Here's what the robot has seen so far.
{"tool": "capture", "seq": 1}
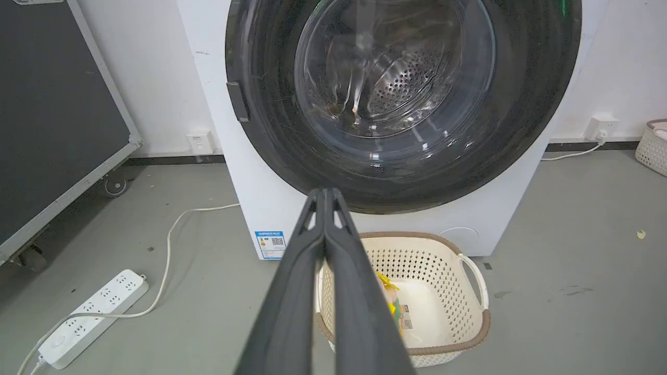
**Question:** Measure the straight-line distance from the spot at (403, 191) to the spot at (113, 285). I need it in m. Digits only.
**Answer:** 0.763

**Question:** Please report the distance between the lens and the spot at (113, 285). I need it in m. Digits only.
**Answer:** 0.642

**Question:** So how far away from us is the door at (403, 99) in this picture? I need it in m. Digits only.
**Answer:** 0.451

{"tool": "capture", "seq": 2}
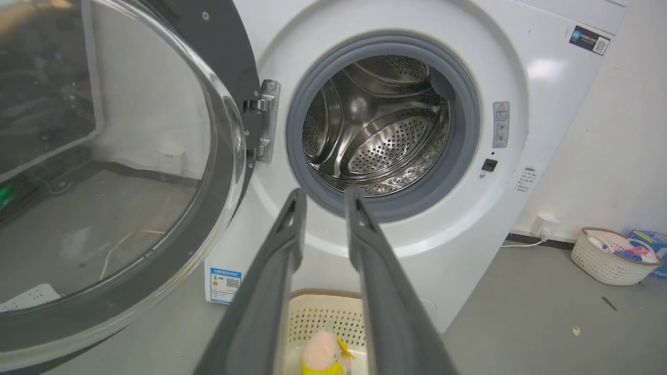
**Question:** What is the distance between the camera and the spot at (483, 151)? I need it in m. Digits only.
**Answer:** 0.447

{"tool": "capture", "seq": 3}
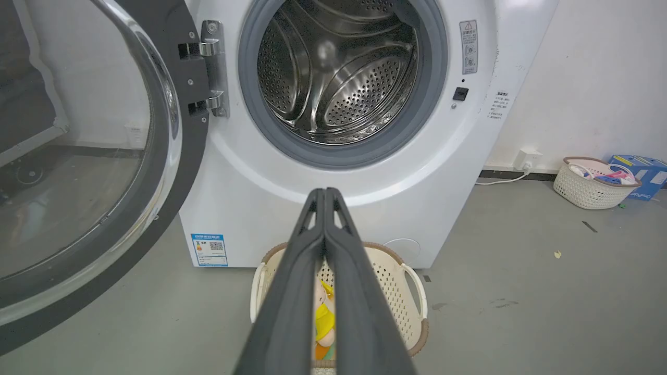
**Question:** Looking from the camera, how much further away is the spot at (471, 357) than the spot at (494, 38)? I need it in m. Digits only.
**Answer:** 0.148

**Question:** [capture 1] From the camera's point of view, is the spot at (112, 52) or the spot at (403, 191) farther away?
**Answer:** spot at (112, 52)

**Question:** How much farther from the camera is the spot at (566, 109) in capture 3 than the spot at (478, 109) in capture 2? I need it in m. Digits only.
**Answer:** 0.611

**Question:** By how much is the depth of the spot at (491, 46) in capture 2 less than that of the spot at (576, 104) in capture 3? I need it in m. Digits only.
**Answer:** 0.644

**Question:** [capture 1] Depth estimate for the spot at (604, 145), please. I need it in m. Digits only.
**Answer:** 1.004

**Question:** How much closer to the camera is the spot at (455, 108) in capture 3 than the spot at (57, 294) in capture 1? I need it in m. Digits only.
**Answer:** 0.211

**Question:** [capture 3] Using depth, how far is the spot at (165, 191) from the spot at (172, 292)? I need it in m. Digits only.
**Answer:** 0.418

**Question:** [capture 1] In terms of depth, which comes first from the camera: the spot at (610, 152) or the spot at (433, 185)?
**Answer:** spot at (433, 185)

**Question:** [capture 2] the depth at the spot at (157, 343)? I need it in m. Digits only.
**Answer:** 0.514

